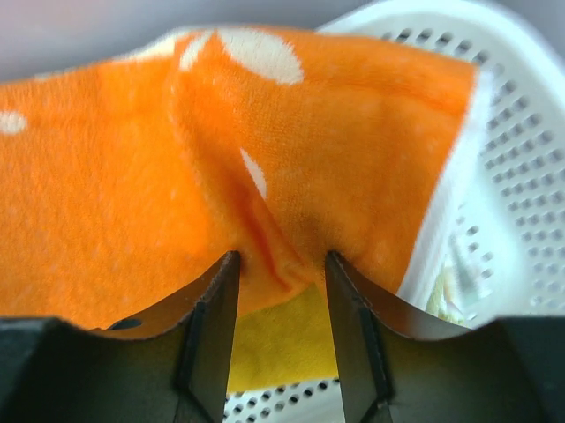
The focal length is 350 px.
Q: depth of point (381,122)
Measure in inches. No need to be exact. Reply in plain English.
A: Seen from the camera, point (381,122) lies at a depth of 6 inches.
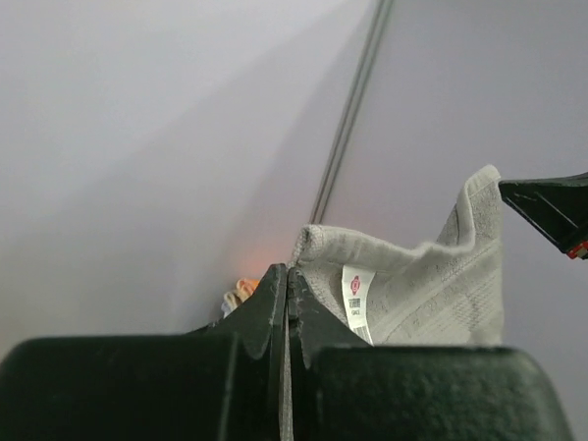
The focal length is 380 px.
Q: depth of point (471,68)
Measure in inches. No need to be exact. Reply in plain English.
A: Seen from the camera, point (471,68) lies at a depth of 31 inches.
